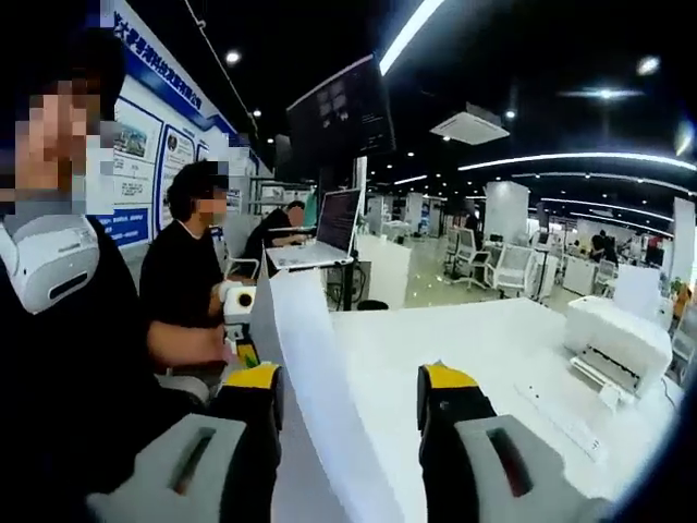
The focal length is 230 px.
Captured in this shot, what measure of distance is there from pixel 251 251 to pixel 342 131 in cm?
156.4

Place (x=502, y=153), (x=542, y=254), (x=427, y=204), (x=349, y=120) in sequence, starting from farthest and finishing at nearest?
(x=427, y=204) → (x=502, y=153) → (x=542, y=254) → (x=349, y=120)

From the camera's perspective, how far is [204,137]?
210.3 cm

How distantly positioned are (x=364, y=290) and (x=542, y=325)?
171.1cm

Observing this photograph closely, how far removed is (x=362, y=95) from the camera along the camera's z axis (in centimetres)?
60.0

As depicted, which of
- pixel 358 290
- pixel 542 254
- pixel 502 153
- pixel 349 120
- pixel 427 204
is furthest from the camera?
pixel 427 204

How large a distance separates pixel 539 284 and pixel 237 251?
13.497ft

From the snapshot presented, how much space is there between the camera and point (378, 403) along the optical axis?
1.100 ft

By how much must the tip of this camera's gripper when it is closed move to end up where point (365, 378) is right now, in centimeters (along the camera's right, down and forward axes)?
(1.9, 16.4, 27.5)

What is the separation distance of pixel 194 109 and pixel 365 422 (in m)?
2.96

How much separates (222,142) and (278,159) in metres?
2.24

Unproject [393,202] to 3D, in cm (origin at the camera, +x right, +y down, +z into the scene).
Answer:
(103.7, -146.6, 519.5)

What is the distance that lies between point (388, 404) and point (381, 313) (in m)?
0.39

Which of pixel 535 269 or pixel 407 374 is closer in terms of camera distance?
pixel 407 374

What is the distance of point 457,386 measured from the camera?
3.00 inches

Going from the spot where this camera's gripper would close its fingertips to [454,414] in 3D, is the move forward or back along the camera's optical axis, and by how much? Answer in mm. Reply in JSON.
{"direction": "back", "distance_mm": 68}

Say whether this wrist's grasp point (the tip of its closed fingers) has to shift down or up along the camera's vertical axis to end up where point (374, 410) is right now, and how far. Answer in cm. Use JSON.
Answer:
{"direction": "down", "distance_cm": 18.3}

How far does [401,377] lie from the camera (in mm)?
406

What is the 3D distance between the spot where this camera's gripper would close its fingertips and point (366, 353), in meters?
0.39

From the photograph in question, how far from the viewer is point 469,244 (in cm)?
340.4

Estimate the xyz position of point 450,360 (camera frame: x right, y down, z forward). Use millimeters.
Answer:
(231, 220, 459)

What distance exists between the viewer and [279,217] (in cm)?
199.4

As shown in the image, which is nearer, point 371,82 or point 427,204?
point 371,82

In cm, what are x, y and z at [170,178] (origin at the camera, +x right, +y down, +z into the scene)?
(-169.9, -81.9, 156.9)

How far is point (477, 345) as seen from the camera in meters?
0.51

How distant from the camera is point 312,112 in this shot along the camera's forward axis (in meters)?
0.80

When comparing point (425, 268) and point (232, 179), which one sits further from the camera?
point (425, 268)
